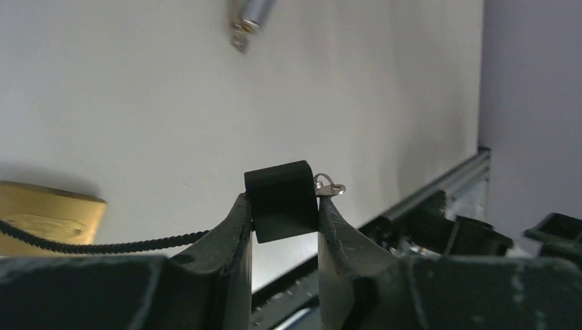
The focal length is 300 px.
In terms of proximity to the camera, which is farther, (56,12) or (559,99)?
(559,99)

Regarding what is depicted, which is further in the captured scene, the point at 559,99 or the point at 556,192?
the point at 556,192

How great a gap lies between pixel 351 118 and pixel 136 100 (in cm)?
26.6

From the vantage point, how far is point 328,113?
391mm

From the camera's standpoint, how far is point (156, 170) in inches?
11.00

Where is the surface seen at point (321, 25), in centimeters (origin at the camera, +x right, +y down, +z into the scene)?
(3.6, -16.6, 35.8)

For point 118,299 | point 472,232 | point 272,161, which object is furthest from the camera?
point 472,232

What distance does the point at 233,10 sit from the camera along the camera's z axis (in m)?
0.294

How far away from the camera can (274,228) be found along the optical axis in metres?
0.146

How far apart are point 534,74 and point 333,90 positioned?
0.478 m

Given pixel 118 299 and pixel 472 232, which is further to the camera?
pixel 472 232

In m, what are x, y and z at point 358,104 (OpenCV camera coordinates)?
(0.095, -0.084, 0.421)

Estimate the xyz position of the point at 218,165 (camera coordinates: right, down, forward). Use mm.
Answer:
(-75, 0, 314)

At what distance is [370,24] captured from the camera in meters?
0.405

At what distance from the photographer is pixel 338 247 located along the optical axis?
0.086 m

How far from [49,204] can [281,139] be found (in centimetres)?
22.1

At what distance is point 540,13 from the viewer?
1.802 ft

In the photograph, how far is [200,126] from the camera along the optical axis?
11.65 inches

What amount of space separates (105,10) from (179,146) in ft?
0.400

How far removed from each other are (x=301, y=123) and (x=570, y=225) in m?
0.269

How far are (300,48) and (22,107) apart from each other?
25.9 centimetres

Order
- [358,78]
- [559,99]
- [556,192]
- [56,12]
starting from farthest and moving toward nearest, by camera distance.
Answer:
[556,192] → [559,99] → [358,78] → [56,12]

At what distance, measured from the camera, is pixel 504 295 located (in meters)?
0.033
